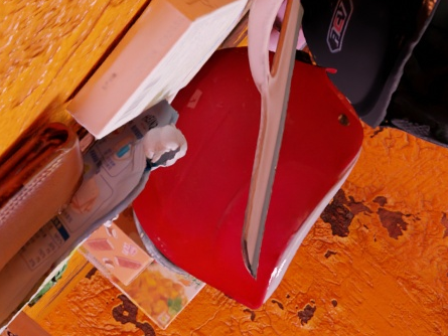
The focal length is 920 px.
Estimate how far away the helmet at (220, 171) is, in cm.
78.4
